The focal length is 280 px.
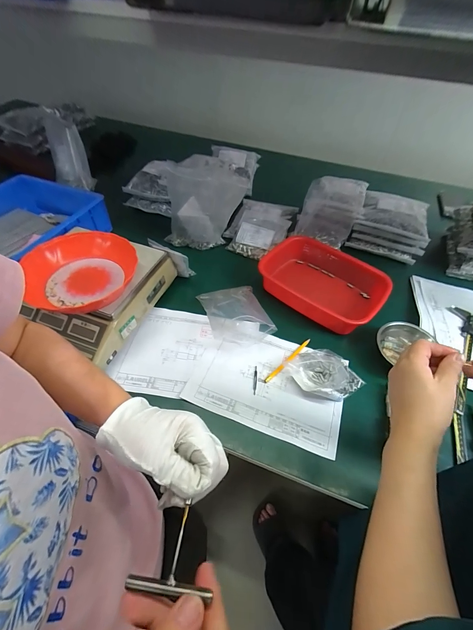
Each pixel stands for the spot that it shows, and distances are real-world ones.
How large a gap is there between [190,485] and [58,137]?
985 mm

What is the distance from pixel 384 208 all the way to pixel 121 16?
0.68 meters

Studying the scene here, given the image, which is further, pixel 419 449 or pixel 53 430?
pixel 419 449

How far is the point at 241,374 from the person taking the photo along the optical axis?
56.7 cm

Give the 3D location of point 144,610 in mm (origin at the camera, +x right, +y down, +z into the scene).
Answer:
(-60, 192, 180)

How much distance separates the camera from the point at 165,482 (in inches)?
8.45

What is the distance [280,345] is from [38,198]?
0.78 meters

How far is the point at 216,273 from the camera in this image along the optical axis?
757 millimetres

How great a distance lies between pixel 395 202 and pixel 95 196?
798 millimetres

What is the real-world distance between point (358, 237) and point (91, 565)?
0.84m

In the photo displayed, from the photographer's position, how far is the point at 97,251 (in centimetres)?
54.5

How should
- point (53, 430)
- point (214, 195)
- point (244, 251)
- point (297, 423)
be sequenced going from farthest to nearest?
point (244, 251) → point (214, 195) → point (297, 423) → point (53, 430)

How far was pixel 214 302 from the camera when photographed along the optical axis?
2.247ft

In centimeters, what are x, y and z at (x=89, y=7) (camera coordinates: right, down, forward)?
(-20.7, -43.4, 39.1)

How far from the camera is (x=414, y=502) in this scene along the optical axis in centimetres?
22.3

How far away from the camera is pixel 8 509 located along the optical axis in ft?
0.52

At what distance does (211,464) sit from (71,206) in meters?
0.80

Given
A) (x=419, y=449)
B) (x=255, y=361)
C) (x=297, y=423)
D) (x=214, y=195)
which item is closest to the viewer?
(x=419, y=449)

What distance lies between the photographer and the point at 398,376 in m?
0.30

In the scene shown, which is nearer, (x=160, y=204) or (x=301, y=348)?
(x=301, y=348)

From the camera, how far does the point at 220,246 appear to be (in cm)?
80.6

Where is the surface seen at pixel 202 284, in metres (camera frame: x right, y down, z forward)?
(-0.089, -0.079, 0.725)

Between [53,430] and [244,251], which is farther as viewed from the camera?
[244,251]
